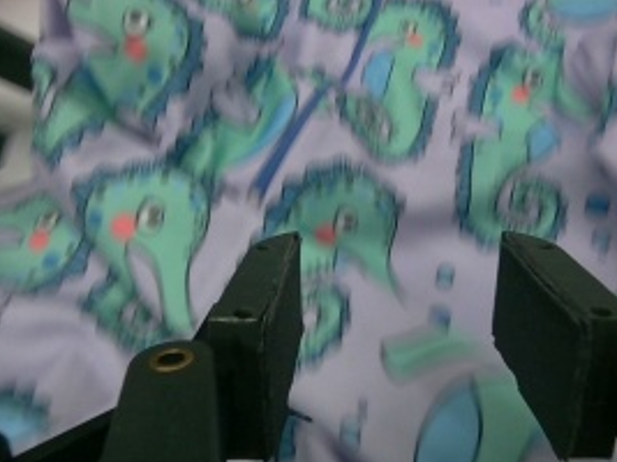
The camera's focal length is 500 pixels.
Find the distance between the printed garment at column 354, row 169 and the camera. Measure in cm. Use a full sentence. The printed garment at column 354, row 169 is at a depth of 19.9 centimetres.
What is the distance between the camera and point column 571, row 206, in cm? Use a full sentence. Relative to the camera, point column 571, row 206 sits at a depth of 17.2 centimetres.
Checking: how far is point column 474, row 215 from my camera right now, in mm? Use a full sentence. In this image, the depth of point column 474, row 215 is roughly 181 millimetres.
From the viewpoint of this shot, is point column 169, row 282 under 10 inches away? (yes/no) Yes
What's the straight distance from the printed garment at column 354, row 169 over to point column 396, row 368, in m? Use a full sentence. Going straight from the printed garment at column 354, row 169 to point column 396, row 368 covers 0.080 metres.
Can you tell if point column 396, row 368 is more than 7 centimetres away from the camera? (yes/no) Yes
